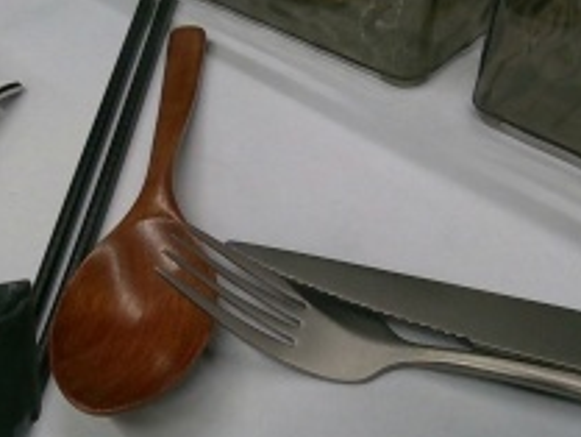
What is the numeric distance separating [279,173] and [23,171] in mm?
93

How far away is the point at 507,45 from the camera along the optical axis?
0.633 feet

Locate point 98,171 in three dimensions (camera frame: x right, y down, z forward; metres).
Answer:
(-0.068, -0.016, 0.211)

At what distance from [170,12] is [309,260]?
16.8 centimetres

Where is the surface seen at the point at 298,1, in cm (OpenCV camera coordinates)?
(0.3, -8.5, 24.5)

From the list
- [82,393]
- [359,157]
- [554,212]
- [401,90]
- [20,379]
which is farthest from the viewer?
[401,90]

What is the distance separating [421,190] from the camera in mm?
194

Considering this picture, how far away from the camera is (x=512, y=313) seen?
153 millimetres

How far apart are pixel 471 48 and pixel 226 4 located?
109mm

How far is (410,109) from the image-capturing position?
0.733 feet

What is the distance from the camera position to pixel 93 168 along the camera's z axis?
0.21m

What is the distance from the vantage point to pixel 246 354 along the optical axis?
0.511 ft

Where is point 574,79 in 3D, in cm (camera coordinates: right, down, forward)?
(8.3, -4.0, 18.3)

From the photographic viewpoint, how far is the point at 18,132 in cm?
23.0

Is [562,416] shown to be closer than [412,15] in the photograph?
Yes

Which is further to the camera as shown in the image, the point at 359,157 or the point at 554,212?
the point at 359,157

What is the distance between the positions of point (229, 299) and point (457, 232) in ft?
0.24

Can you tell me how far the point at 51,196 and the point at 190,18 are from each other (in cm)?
12.0

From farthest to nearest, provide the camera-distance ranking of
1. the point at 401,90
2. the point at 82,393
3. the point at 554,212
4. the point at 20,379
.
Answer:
the point at 401,90
the point at 554,212
the point at 82,393
the point at 20,379

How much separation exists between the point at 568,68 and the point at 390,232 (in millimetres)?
70

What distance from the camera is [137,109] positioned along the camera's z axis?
0.762 feet

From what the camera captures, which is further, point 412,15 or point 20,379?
point 412,15

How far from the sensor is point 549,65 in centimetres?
18.6
